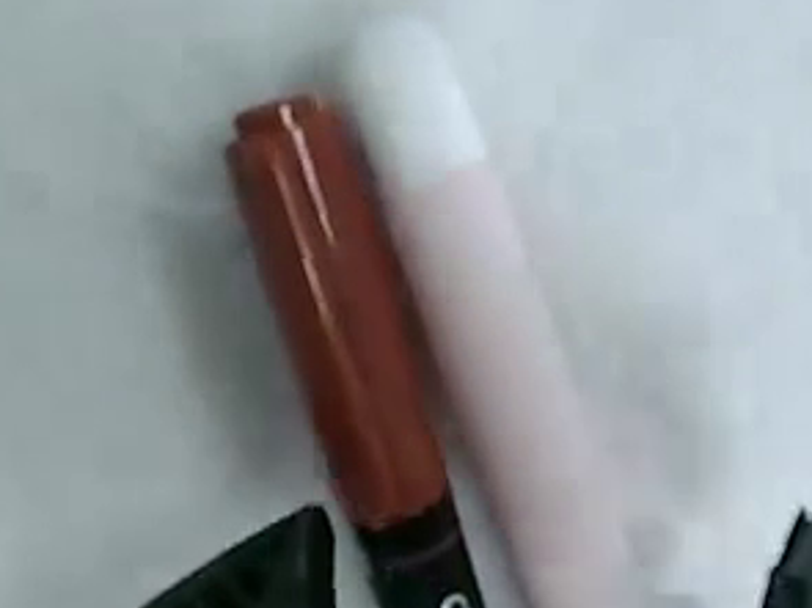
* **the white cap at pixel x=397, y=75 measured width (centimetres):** 1.2
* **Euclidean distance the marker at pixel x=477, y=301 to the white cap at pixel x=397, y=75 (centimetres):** 2.6
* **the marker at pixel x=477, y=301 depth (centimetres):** 14.0
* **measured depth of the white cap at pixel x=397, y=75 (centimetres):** 13.4
